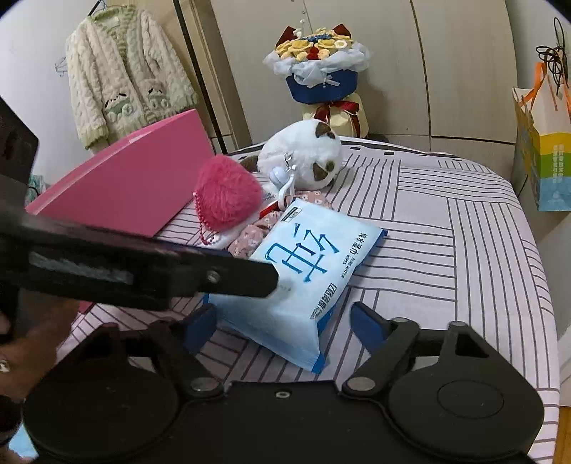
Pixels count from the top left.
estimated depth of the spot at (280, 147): 24.5 cm
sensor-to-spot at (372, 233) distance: 18.6 cm
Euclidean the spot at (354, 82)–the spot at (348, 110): 8.2 cm
